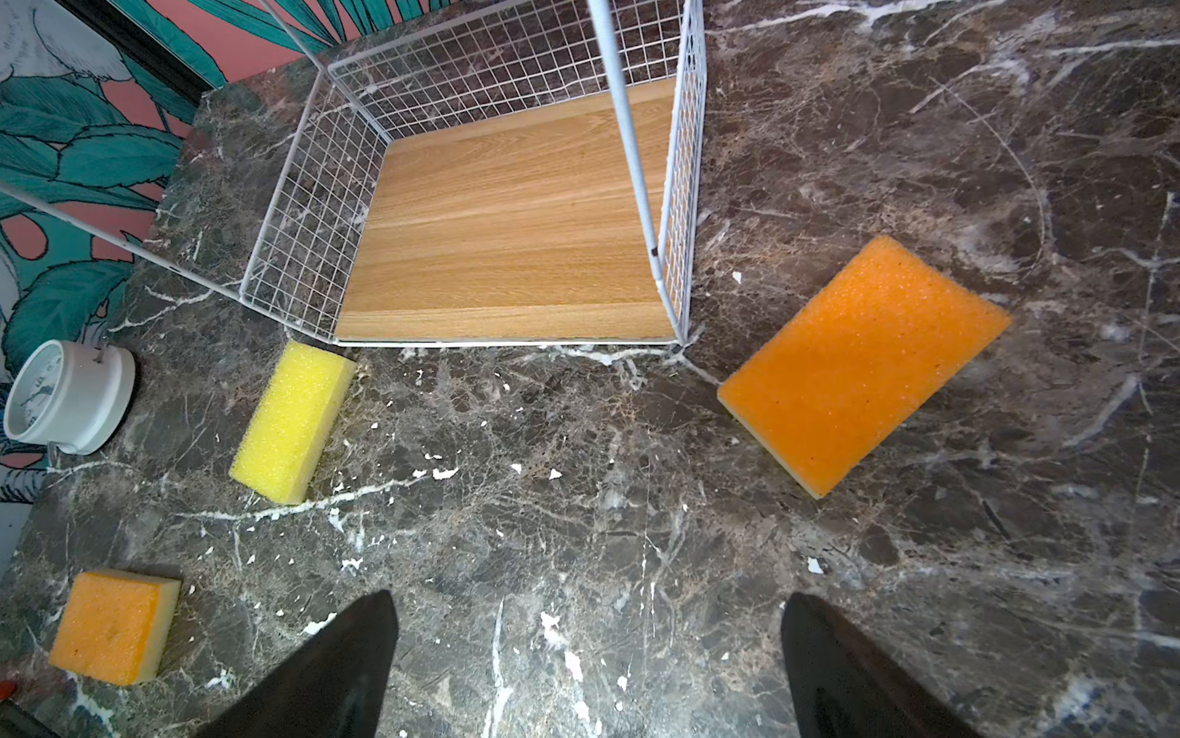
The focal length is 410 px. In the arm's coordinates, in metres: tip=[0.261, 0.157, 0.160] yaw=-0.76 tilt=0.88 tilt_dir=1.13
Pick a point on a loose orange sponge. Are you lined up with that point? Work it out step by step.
Loose orange sponge: at (862, 365)
Spot straight below the gripper: (678, 573)
Offset right in the picture ≈ 0.103 m
Offset up in the picture ≈ 0.092 m
Picture right, in the arm's axes = (cos(yaw), sin(yaw)) = (cos(-0.76), sin(-0.76)) = (0.725, -0.689)
Picture up, in the arm's axes = (-sin(yaw), cos(yaw)) = (0.689, 0.725)
Move = offset right · picture right + offset up · picture up = 0.103 · (0.725, -0.689) + 0.092 · (0.689, 0.725) = (0.138, -0.004) m
New position = tip + move = (0.261, 0.157) + (0.138, -0.004) = (0.399, 0.153) m
Distance to move = √(0.138² + (-0.004)²) = 0.138 m
Lined up (within 0.02 m)? 0.138 ≥ 0.02, so no
